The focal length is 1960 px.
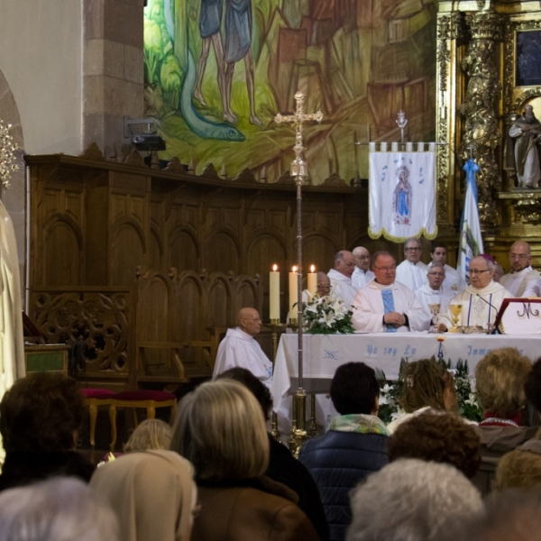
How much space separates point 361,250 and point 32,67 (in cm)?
479

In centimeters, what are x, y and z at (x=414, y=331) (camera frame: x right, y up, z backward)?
(124, -53, -1691)

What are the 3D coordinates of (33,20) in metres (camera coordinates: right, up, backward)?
(-2.66, 2.81, -22.02)

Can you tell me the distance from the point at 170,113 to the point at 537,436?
2059 centimetres

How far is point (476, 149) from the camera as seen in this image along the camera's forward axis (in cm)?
2733

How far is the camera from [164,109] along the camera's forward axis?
26.7m

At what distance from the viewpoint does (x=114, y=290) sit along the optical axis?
19.5 meters

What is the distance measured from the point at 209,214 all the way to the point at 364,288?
8420 millimetres

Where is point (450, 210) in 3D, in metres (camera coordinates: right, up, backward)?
(2.55, 0.85, -27.73)

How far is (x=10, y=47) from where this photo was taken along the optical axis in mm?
21321

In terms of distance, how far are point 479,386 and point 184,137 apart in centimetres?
1870

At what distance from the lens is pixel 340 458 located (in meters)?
7.27

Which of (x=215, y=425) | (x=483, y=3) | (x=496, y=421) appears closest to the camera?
(x=215, y=425)

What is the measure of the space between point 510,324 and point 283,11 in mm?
14887

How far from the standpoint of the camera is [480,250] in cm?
2604

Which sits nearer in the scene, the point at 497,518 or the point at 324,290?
the point at 497,518

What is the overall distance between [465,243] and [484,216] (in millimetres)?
1350

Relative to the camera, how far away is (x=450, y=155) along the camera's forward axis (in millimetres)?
27846

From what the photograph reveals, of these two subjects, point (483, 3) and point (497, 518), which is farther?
point (483, 3)

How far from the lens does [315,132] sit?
29.5 meters

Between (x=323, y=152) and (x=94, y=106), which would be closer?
(x=94, y=106)

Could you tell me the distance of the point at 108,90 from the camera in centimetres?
2361

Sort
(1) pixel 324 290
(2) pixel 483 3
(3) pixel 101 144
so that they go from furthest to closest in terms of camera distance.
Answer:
(2) pixel 483 3
(3) pixel 101 144
(1) pixel 324 290
